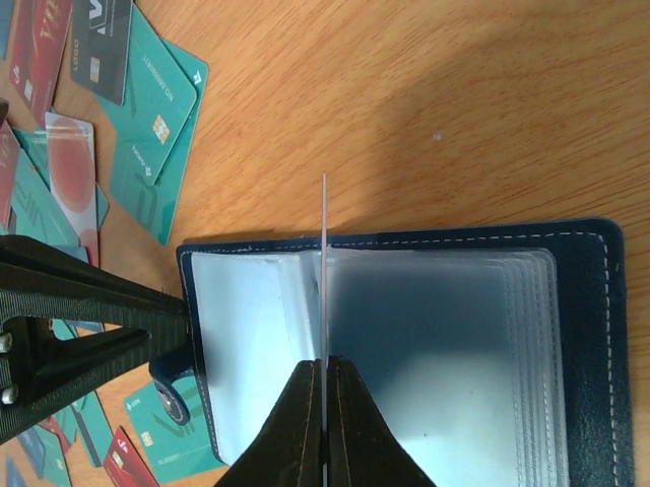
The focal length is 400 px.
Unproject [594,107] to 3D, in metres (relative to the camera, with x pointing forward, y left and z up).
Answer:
(0.086, -0.059, 0.029)

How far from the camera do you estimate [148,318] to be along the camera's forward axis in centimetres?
16.2

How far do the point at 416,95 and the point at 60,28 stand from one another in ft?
0.675

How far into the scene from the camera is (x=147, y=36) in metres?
0.167

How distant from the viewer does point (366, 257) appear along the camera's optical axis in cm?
11.4

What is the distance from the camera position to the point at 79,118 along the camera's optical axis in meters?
0.215

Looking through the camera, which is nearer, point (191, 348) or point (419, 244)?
point (419, 244)

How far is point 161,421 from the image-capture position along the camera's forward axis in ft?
0.719

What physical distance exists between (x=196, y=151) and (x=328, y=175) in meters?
0.066

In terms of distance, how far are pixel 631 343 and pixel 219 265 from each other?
12.6 centimetres

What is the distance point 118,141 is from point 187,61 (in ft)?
0.214

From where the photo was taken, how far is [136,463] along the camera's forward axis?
246 mm

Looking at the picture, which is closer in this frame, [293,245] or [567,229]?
[567,229]

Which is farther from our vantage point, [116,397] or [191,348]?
[116,397]

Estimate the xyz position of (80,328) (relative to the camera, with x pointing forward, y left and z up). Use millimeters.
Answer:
(258, 157, -57)

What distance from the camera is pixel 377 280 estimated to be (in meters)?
0.111

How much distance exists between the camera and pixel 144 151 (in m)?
0.182
